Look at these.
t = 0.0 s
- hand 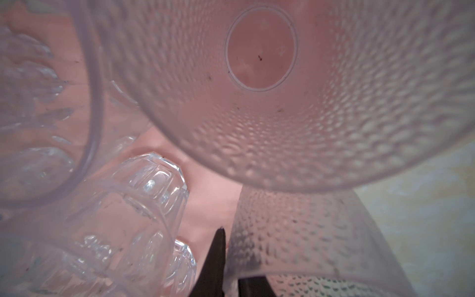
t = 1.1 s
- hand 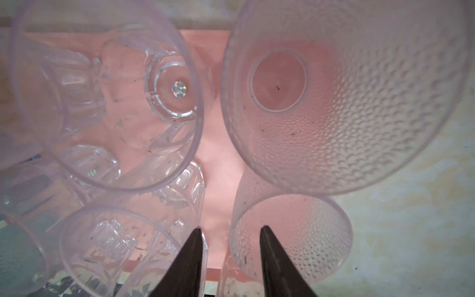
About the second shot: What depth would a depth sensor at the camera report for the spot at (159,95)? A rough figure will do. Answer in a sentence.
The spot at (159,95) sits about 157 mm away.

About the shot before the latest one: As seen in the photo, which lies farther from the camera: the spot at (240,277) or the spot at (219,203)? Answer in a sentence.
The spot at (219,203) is the more distant one.

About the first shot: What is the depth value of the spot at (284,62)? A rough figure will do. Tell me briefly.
Roughly 116 mm from the viewpoint.

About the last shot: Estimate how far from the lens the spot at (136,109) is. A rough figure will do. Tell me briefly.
163 mm from the camera.

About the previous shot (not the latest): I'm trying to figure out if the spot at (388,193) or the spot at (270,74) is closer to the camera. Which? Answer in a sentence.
The spot at (270,74) is nearer the lens.

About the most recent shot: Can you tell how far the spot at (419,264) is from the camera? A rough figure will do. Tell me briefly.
About 203 mm from the camera.

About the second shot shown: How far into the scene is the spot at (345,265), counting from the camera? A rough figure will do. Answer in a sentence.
It's roughly 213 mm from the lens.

